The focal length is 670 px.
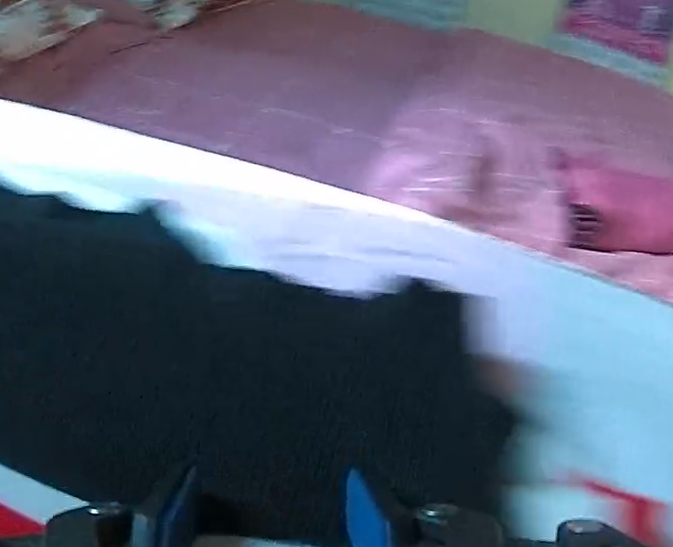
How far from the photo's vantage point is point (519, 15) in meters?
2.243

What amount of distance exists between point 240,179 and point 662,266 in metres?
0.752

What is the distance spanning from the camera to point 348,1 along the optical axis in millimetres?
2381

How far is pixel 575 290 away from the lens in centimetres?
29.3

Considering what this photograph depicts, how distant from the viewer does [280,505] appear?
14.3 centimetres

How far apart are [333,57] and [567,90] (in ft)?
1.781

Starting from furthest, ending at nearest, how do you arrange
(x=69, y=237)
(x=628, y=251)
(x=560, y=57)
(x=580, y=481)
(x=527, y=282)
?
(x=560, y=57) > (x=628, y=251) > (x=527, y=282) > (x=69, y=237) > (x=580, y=481)

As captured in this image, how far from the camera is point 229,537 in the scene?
0.136 metres

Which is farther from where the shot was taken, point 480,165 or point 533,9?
point 533,9

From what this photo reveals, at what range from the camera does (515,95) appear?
1.296 meters

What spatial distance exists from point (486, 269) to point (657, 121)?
1.377 meters

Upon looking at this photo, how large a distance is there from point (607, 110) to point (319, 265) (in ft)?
4.336

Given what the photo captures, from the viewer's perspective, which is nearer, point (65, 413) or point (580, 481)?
point (65, 413)

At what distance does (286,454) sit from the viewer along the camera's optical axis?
0.153 metres

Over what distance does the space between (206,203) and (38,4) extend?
1029 millimetres

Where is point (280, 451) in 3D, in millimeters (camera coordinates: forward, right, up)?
(154, -13, -42)

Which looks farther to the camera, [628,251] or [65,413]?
[628,251]

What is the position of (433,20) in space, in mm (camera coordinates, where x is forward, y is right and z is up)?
(2343, 370, 942)

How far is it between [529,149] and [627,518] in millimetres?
955

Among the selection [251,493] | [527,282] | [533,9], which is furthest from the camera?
[533,9]

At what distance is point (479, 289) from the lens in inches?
11.04

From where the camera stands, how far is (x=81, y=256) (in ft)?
0.753

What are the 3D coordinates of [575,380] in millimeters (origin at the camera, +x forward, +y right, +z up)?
(243, 92, -39)
